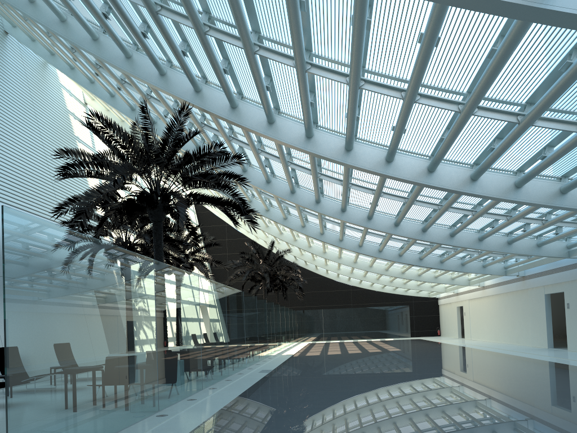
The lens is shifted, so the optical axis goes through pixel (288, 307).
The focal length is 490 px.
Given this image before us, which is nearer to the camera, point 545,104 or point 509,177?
point 545,104

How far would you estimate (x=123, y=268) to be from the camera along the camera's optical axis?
288 inches

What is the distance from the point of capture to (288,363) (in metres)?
18.6

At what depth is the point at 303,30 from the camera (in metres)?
7.78

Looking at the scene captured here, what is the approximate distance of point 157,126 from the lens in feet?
58.9

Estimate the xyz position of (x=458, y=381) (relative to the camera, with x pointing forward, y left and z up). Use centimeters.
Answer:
(1116, -386, -168)

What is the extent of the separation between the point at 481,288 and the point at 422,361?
13.8 meters

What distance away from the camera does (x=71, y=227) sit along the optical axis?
11.2 meters

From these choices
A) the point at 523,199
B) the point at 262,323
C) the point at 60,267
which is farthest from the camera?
the point at 262,323

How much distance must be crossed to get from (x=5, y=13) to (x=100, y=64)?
6221 mm

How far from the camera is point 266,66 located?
9.53m

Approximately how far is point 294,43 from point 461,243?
11140 millimetres

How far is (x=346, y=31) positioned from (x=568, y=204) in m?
6.47

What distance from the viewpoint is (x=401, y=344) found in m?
30.0

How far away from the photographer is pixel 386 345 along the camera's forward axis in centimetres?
3014

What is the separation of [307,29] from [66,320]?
5729 mm

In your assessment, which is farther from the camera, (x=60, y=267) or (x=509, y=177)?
(x=509, y=177)

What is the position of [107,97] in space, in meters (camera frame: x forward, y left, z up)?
(18.16, 6.70, 7.77)

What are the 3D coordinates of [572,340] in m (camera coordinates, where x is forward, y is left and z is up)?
(18.26, -10.55, -1.22)

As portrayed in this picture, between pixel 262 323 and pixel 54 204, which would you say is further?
pixel 262 323

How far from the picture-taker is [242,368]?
53.0 feet

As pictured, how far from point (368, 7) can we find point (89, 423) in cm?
656

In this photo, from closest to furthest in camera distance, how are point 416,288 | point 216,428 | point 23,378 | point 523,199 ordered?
point 23,378
point 216,428
point 523,199
point 416,288
